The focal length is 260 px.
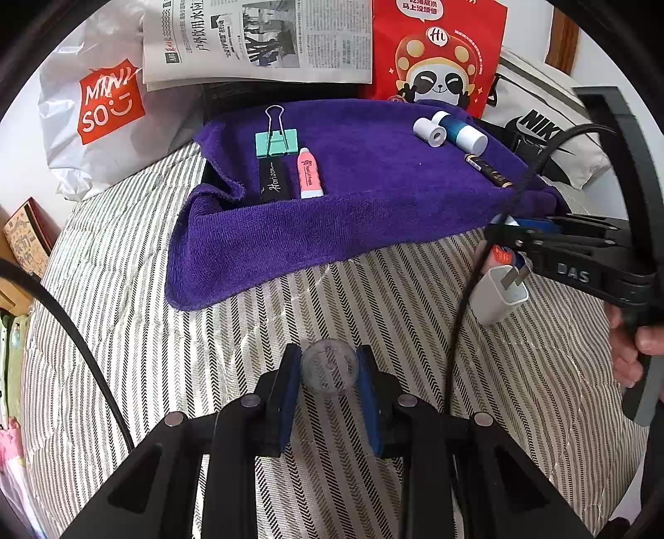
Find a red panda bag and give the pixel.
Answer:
(436,54)

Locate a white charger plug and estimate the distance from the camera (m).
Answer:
(498, 297), 0.118 m

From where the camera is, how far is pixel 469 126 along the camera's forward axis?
23.5cm

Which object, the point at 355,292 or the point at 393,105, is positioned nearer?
the point at 355,292

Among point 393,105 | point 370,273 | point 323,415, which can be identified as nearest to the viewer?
point 323,415

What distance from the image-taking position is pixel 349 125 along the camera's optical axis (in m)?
0.263

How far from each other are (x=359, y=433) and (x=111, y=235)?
0.861 ft

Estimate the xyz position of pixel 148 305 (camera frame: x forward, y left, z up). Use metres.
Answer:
(0.141, 0.120, -0.012)

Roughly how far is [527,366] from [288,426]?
0.488ft

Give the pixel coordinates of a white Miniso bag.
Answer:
(96, 111)

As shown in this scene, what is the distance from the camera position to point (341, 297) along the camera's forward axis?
0.147m

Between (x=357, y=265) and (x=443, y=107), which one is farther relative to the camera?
(x=443, y=107)

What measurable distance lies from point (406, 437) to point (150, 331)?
151mm

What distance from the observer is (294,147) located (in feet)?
0.726

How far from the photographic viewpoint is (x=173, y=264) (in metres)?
0.134

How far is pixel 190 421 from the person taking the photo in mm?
69

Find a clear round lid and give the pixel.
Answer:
[329, 366]

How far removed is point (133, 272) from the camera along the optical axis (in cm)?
15.6

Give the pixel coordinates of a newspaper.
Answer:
(257,40)

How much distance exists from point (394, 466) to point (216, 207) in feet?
0.569

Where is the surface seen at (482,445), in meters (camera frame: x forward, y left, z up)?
(0.053, -0.045, -0.045)

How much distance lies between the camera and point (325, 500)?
0.285 feet

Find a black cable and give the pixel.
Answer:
(474, 273)
